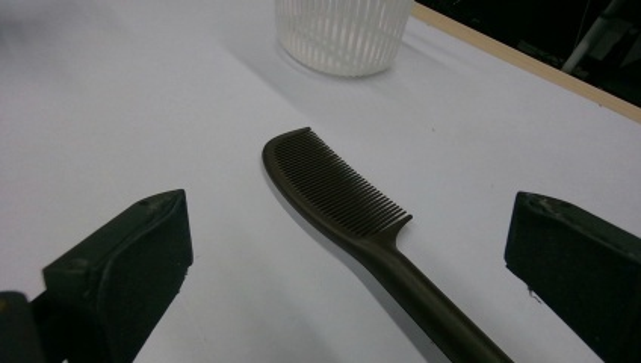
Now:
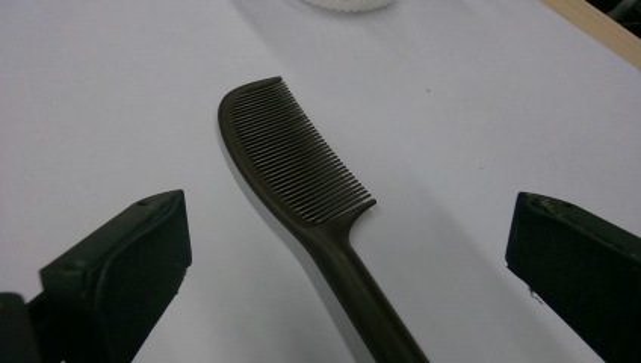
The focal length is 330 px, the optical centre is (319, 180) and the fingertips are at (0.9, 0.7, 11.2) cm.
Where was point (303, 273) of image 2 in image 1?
[357, 280]
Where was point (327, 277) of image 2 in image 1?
[381, 280]
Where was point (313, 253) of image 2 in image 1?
[367, 262]
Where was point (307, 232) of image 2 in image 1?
[359, 244]
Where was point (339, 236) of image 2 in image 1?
[388, 245]
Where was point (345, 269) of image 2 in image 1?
[399, 269]
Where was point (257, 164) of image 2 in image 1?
[305, 193]
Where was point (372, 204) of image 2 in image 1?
[410, 219]
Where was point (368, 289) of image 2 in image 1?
[423, 284]
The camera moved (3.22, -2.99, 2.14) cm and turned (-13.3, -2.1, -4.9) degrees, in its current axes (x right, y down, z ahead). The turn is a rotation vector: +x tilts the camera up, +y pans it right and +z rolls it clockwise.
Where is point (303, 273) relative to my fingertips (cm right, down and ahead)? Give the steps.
Match in image 1: (357, 280)
Lens distortion: small
Corrected for the turn = (357, 280) rotated by (13.3, 2.1, 4.9) degrees = (362, 204)
Parallax in y = 204 - 273 = -69 px
Pixels from centre = 204 - 180 = 24 px
Depth = (focal length * move down - pixels from centre * move ahead) / parallax = (330 * (-2.99) - 24 * 2.14) / (-69) = (-986.7 - 51.36) / (-69) = -1038.06 / (-69) = 15.0 cm
Right of the camera = (x - centre x) * depth / focal length = (303 - 319) * 15.0 / 330 = -0.7 cm
Down from the camera = (y - centre y) * depth / focal length = (273 - 180) * 15.0 / 330 = 4.2 cm
Offset = (right, down, depth) - fingertips = (-0.7, 4.2, 15.0) - (0.9, 0.7, 11.2) = (-1.6, 3.5, 3.8) cm
Would closing now pinch that exact spot? no
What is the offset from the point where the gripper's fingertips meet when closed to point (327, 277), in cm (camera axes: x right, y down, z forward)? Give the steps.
Match in image 1: (381, 280)
Lens distortion: small
Corrected for the turn = (381, 280) rotated by (13.3, 2.1, 4.9) degrees = (385, 206)
Parallax in y = 206 - 277 = -71 px
Pixels from centre = 206 - 180 = 26 px
Depth = (focal length * move down - pixels from centre * move ahead) / parallax = (330 * (-2.99) - 26 * 2.14) / (-71) = (-986.7 - 55.64) / (-71) = -1042.34 / (-71) = 14.7 cm
Right of the camera = (x - centre x) * depth / focal length = (327 - 319) * 14.7 / 330 = 0.4 cm
Down from the camera = (y - centre y) * depth / focal length = (277 - 180) * 14.7 / 330 = 4.3 cm
Offset = (right, down, depth) - fingertips = (0.4, 4.3, 14.7) - (0.9, 0.7, 11.2) = (-0.5, 3.6, 3.5) cm
Would closing now pinch that exact spot? no
